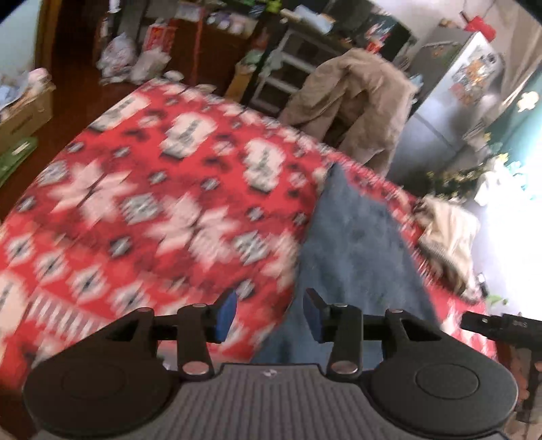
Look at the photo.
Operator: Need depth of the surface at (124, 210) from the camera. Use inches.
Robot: The camera is 9.2 in from the surface at (124, 210).
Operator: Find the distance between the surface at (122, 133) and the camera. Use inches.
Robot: Close to 11.5 in.
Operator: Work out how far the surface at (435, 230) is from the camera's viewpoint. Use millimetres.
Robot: I'd estimate 501 mm.
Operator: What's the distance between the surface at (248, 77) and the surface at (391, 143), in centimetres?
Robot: Roughly 98.2 cm.
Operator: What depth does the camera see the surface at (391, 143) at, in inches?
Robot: 37.9 in.
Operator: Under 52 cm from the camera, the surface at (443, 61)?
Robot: no
